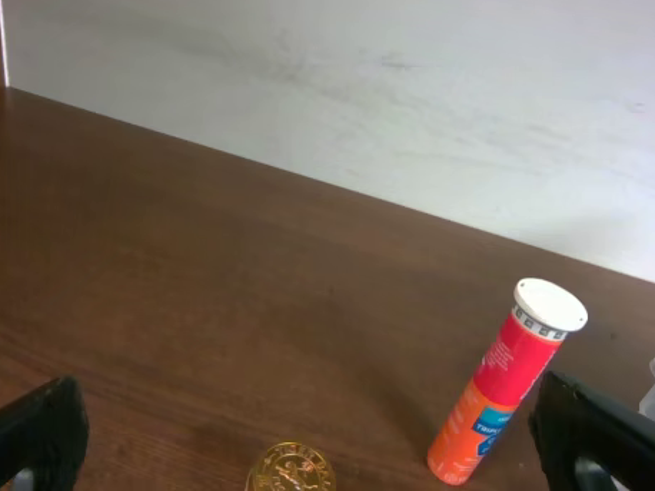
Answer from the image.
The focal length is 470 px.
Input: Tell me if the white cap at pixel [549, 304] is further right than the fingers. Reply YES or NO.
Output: YES
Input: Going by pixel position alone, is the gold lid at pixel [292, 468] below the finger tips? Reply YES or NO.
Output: YES
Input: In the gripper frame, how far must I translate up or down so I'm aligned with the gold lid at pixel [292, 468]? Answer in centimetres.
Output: 16.1 cm down
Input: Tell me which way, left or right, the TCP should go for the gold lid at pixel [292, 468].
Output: left
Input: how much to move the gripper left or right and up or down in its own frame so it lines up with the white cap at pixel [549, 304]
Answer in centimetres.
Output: 10.9 cm right, 5.1 cm down
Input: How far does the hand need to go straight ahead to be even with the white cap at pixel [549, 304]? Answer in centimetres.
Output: 10.7 cm
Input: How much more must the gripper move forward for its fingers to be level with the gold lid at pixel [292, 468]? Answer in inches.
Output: 4.1 in
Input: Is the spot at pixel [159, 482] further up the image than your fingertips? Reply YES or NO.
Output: NO
